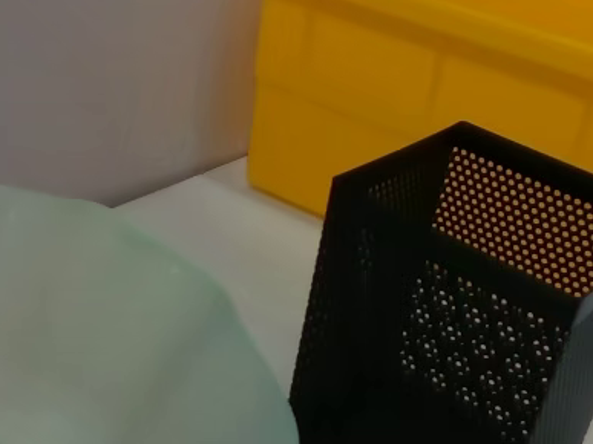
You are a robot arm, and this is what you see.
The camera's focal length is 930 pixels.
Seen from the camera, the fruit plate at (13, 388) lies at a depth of 0.306 m.
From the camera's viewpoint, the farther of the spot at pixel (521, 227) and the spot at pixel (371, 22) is the spot at pixel (371, 22).
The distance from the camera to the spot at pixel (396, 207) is 0.279 m.
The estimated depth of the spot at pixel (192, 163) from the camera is 0.472 m.
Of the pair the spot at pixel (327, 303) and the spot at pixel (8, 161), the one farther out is the spot at pixel (8, 161).
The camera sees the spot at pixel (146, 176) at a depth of 0.448 m.
